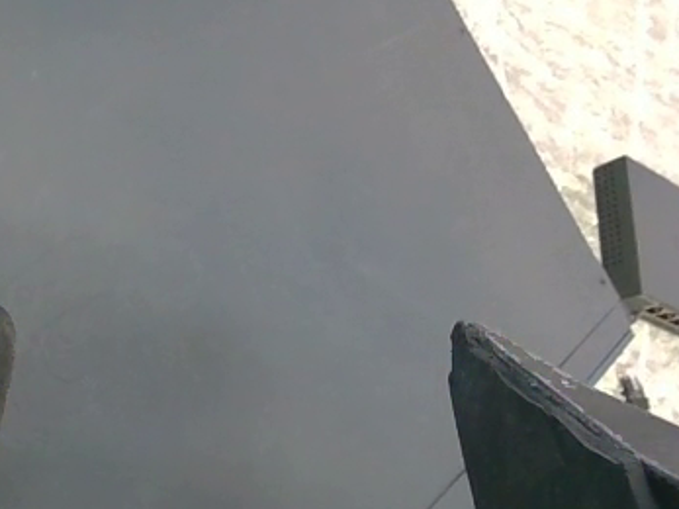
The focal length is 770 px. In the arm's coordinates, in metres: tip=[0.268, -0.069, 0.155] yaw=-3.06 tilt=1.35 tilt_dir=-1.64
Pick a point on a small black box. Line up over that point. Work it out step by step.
Small black box: at (678, 257)
Spot straight below the gripper: (48, 417)
Offset right in the picture ~ 0.405 m
Offset up in the picture ~ 0.153 m
Picture right, in the arm's axes = (cos(yaw), sin(yaw)) = (cos(-3.06), sin(-3.06)) = (-0.997, -0.082)
Picture up, in the arm's axes = (-sin(yaw), cos(yaw)) = (0.082, -0.997)
Move = offset right * picture right + offset up * picture up = 0.405 * (-0.997, -0.082) + 0.153 * (0.082, -0.997) = (-0.391, -0.186) m
New position = tip + move = (0.268, -0.069) + (-0.391, -0.186) = (-0.123, -0.255) m
Distance to move = sqrt((-0.391)**2 + (-0.186)**2) = 0.433 m
Lined up to begin with (within 0.02 m)? 0.433 >= 0.02, so no
